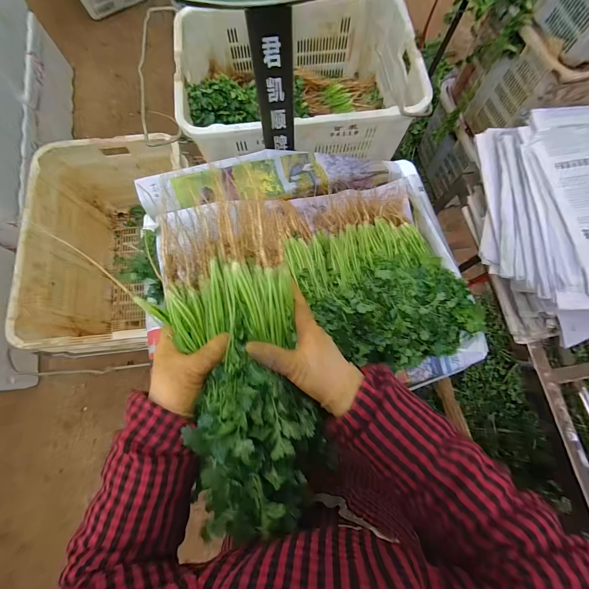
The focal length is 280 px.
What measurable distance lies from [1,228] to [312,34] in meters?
1.354

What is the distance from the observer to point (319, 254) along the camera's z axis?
53.6cm

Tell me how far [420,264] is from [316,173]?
0.945 feet

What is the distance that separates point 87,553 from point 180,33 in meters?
1.157

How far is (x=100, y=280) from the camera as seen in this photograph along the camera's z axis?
1.082m

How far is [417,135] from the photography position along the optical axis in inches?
61.17

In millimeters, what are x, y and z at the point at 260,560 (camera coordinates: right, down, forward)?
(-27, 213, 224)

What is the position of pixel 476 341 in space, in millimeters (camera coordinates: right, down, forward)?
(330, 85, 512)

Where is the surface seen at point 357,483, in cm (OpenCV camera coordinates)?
(10.9, 32.4, 48.1)

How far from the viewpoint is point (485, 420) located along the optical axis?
121.2 centimetres

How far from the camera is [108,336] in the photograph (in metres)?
0.768

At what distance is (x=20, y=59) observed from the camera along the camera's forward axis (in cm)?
130.8

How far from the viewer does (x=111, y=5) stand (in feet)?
6.109

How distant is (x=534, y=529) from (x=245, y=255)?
1.254ft

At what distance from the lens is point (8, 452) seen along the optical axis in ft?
3.592

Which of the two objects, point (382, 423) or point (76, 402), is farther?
point (76, 402)

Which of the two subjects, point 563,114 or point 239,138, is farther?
point 239,138

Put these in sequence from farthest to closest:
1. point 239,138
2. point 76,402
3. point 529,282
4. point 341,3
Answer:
1. point 76,402
2. point 341,3
3. point 239,138
4. point 529,282

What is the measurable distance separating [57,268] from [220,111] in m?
0.715

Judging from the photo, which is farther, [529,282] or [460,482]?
[529,282]

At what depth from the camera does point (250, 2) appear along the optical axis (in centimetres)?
34.9

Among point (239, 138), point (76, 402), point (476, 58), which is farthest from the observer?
point (76, 402)

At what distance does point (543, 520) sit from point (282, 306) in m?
0.310
